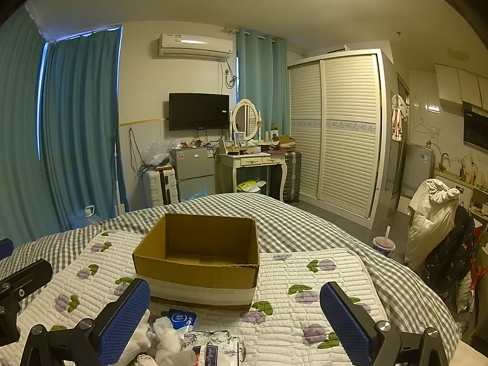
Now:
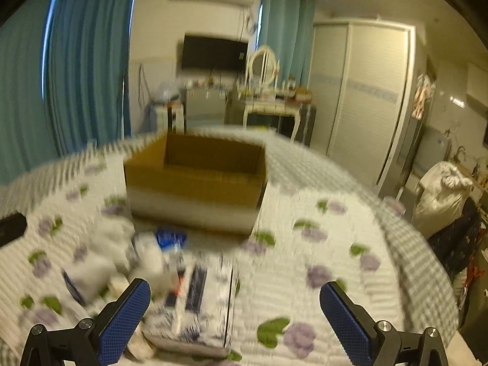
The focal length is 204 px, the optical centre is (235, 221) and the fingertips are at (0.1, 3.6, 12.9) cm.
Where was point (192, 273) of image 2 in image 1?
[206, 350]
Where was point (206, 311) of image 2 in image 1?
out of view
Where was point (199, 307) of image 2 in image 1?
out of view
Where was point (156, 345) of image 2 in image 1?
out of view
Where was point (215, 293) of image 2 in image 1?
[226, 364]
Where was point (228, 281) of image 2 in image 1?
[235, 352]
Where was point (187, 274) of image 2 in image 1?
[202, 352]
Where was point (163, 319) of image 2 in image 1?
out of view
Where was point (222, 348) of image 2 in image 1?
out of view
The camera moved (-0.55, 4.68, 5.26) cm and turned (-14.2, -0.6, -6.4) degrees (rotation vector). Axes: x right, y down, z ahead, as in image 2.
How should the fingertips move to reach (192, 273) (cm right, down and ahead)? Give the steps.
Same point in image 1: (206, 350)
Lens distortion: too large to triangulate
Estimated depth ~ 20.8 cm
Right of the camera ~ -4.6 cm
Down from the camera ~ 5.5 cm
From the fingertips = (right, down, depth) - fingertips = (-4.6, 5.5, 20.8) - (0.1, 3.6, 12.9) = (-4.7, 1.9, 7.9) cm
Is that point where the fingertips would close? no
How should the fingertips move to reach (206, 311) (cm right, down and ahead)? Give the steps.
Same point in image 1: out of view, so can't triangulate
Estimated depth ~ 17.5 cm
Right of the camera ~ -2.7 cm
Down from the camera ~ 8.3 cm
From the fingertips = (right, down, depth) - fingertips = (-2.7, 8.3, 17.5) - (0.1, 3.6, 12.9) = (-2.8, 4.7, 4.6) cm
Is that point where the fingertips would close? no
